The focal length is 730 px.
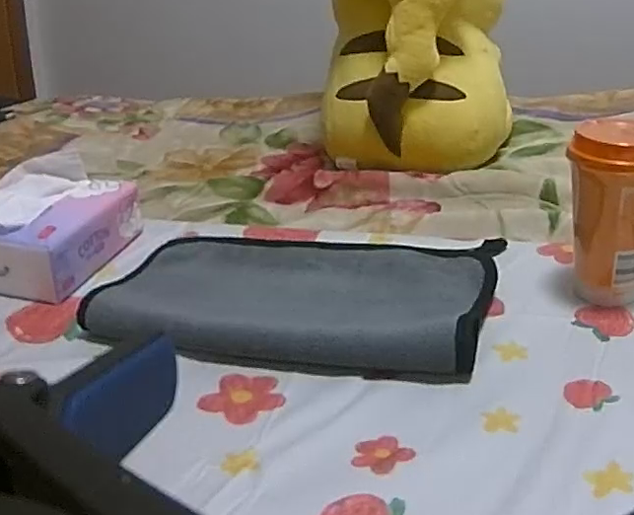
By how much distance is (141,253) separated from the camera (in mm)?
705

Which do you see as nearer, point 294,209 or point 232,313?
point 232,313

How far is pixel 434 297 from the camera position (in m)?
0.560

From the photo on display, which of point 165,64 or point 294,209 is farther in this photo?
point 165,64

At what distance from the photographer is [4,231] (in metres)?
0.613

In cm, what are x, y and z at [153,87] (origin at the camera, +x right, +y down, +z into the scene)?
(-50.3, -49.9, 213.0)

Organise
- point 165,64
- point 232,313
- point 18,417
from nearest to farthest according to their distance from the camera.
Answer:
1. point 18,417
2. point 232,313
3. point 165,64

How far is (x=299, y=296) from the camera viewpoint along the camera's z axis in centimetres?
58.3

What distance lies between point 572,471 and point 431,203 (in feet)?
1.551

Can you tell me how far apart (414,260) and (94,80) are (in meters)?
1.824

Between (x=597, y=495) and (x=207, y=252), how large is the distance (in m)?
0.422

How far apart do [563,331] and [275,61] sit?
161.7 cm

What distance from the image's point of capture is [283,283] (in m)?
0.607

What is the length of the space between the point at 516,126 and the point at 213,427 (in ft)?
2.429

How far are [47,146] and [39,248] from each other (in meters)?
0.504

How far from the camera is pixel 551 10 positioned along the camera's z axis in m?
1.736

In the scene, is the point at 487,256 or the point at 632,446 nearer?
the point at 632,446

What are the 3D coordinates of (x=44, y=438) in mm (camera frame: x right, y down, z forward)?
(-31, 21, 78)

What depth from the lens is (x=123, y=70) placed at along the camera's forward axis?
6.993ft

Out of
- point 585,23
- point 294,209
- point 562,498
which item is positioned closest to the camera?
point 562,498

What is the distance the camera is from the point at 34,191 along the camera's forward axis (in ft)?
2.191

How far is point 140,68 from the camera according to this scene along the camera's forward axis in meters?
2.115

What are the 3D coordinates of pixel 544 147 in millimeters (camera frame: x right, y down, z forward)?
(307, -147, 947)
